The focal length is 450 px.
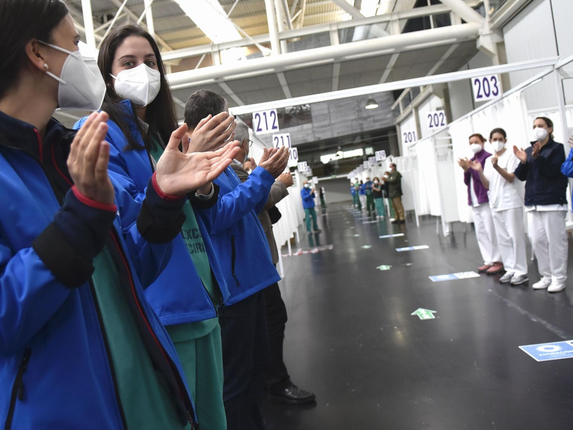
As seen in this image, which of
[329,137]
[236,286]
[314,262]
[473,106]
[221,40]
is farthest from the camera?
[329,137]

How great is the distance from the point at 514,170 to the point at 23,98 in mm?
5537

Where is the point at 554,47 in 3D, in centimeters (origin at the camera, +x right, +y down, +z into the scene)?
(537, -335, 901)

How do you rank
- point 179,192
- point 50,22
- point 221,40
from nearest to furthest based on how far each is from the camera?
point 50,22
point 179,192
point 221,40

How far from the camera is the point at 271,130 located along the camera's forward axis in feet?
23.0

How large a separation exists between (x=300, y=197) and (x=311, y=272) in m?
12.8

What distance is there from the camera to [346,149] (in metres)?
38.2

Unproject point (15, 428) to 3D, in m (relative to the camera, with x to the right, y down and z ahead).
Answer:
(-0.46, 0.36, 0.75)

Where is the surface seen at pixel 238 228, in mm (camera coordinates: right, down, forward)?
(-212, 60, 1998)

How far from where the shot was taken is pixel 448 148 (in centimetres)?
1235

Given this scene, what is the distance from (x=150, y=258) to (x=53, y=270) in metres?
0.40

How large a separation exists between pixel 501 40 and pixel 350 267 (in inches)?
284

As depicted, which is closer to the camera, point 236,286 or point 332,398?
point 236,286

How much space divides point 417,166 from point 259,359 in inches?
530

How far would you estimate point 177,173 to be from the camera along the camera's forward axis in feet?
3.52

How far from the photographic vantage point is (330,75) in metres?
13.8

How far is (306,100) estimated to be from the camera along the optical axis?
4993 millimetres

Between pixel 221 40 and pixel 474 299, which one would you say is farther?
pixel 221 40

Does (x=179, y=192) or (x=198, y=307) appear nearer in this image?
(x=179, y=192)

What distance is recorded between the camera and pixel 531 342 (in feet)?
11.5

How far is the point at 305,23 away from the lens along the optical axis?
58.3 ft

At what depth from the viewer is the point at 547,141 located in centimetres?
478

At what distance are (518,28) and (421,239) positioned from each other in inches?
205
